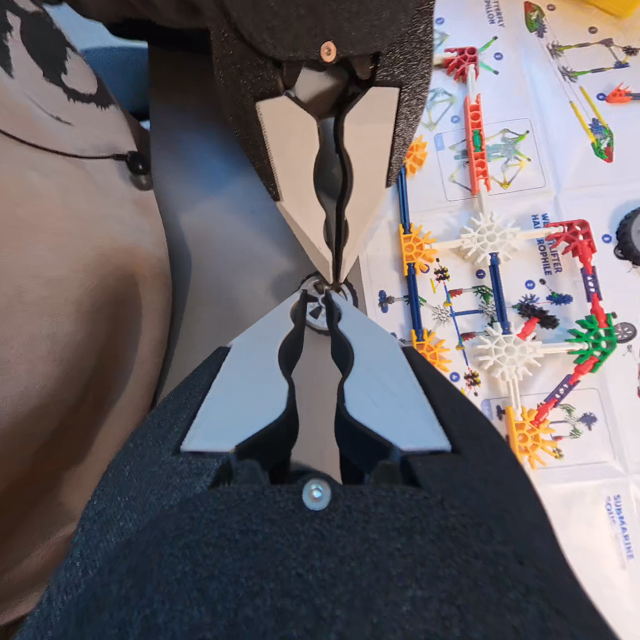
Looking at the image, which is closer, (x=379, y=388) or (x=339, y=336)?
(x=379, y=388)

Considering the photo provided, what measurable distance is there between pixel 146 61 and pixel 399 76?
0.336 meters

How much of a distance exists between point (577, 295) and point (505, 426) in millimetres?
101

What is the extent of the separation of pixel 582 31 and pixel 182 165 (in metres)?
0.322

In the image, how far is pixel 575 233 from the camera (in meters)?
0.174

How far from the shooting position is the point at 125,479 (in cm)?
5.7

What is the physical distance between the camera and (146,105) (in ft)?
0.962

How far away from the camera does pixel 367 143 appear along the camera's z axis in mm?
127

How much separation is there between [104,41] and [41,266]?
0.349 metres

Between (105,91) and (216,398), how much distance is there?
0.243 metres

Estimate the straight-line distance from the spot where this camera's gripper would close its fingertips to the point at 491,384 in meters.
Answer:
0.131

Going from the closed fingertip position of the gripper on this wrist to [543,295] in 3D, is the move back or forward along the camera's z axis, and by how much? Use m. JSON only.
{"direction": "forward", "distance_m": 0.031}

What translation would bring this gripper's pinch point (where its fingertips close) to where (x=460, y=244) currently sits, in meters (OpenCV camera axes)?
(0.096, -0.037, 0.031)

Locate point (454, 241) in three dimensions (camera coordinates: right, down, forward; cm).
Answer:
(9.2, -5.4, 18.4)

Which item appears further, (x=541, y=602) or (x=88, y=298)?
(x=88, y=298)

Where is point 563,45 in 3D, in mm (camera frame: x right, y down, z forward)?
(184, -207, 203)

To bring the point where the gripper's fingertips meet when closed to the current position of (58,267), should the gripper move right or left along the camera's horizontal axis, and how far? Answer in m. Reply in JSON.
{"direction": "left", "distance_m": 0.126}

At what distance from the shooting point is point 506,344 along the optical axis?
0.560 ft

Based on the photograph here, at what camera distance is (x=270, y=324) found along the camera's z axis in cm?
10.7

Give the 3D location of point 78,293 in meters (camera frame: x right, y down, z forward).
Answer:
(-0.121, -0.013, 0.135)

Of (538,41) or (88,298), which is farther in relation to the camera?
(538,41)

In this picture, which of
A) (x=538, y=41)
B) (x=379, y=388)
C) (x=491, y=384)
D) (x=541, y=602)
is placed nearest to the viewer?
(x=541, y=602)

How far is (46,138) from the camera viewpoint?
0.140 metres

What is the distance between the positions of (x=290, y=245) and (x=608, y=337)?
21.0 cm

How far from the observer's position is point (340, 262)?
165 mm

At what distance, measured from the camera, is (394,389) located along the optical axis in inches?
3.11

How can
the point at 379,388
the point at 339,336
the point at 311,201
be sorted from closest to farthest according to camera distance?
1. the point at 379,388
2. the point at 339,336
3. the point at 311,201
